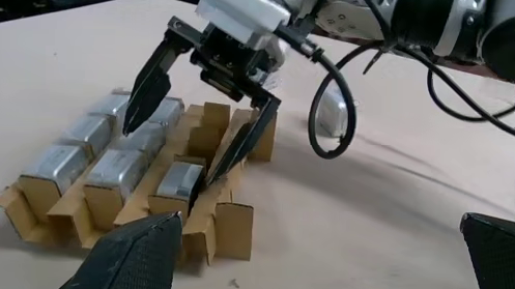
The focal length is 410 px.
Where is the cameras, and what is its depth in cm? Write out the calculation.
Location: (111, 159)
Opposite edges: (91, 214), (131, 149)
Span in pixels = √((131 − 91)² + (214 − 149)²) = 76 px
True span ≈ 5.3 cm
Distance = focal length × true span ÷ span in pixels = 410 × 5.3 ÷ 76 = 28.6 cm
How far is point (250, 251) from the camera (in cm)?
28.0
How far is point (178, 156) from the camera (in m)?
0.303
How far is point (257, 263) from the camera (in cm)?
28.6
